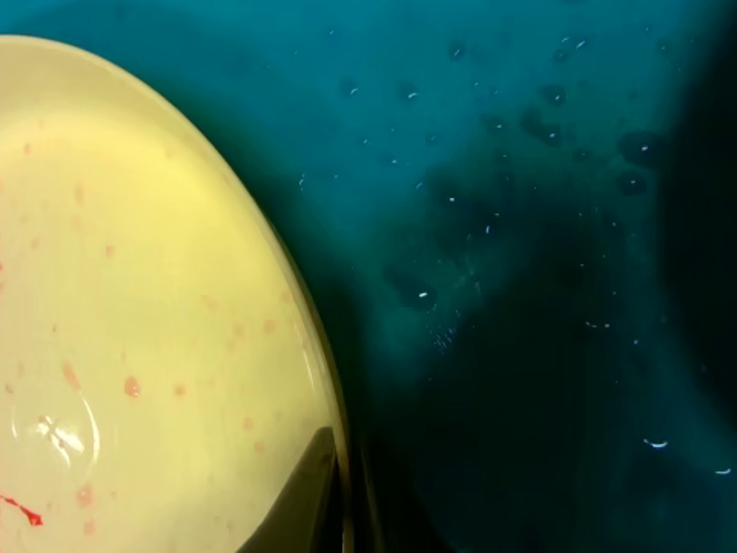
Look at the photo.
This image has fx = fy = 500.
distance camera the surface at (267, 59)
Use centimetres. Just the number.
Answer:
10.6
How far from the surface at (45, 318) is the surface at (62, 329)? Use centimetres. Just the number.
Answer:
0.7
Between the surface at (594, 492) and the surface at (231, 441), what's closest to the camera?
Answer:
surface at (594, 492)
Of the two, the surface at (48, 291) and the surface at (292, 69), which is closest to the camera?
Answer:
surface at (292, 69)
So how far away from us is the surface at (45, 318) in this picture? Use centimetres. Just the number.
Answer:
12.6
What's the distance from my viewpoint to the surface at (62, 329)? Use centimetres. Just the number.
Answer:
12.4
